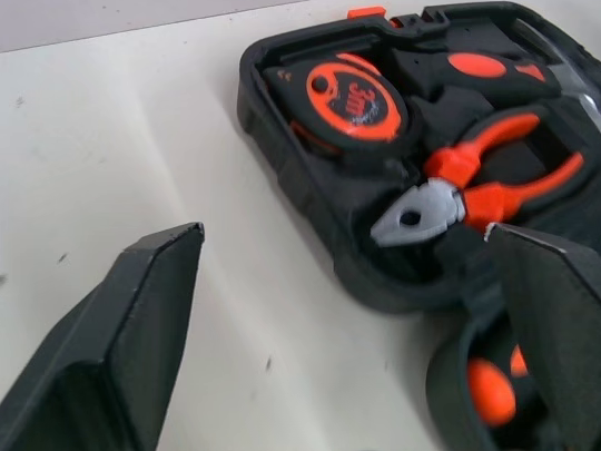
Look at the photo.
Estimate the camera's range to the spot at pixel 521,17.
27.3 cm

Estimate depth: the spot at pixel 323,370.
15.8 cm

Is the spot at pixel 354,100 nearer the camera than the spot at pixel 39,185 is? Write 1 for yes and 0 for no.
0

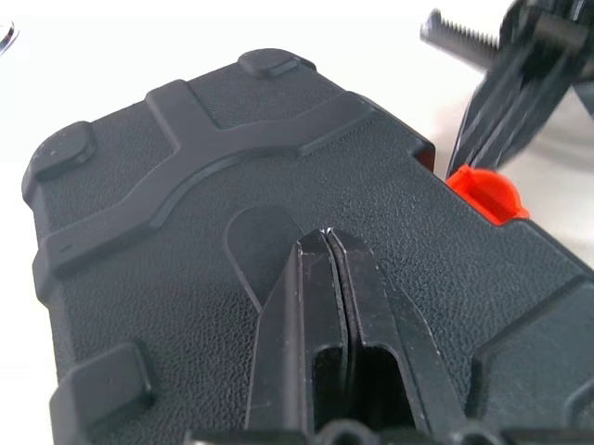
Estimate the camera's range to the spot at pixel 141,378.
8.9 cm

Estimate depth: the spot at pixel 368,111.
13.2 cm

Is the spot at pixel 102,258 nearer the camera than the spot at pixel 105,133 is? Write 1 for yes and 0 for no.
1

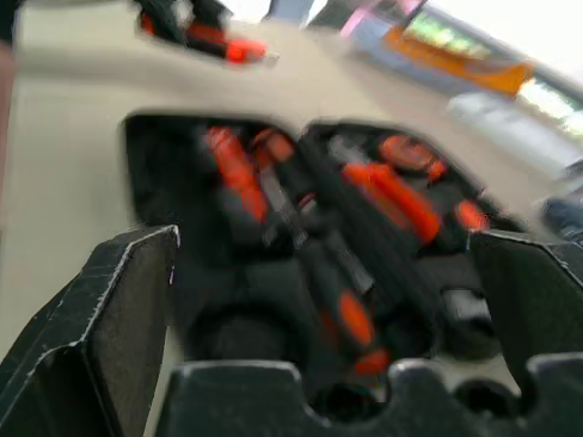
Estimate the camera's range to the spot at pixel 132,149.
32.0 cm

Estimate depth: the spot at pixel 124,161.
30.2 cm

Is the spot at pixel 194,205 nearer the camera than the spot at pixel 136,242 is? Write 1 for yes and 0 for no.
0

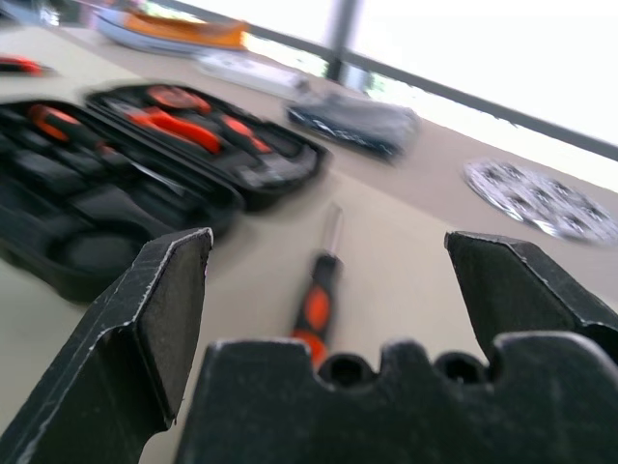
Estimate the camera's range to the spot at pixel 260,65.
68.4 cm

Estimate depth: the spot at pixel 166,381.
6.6 cm

Is the spot at pixel 54,257 nearer the camera than the spot at pixel 77,365 is? Write 1 for yes and 0 for no.
0

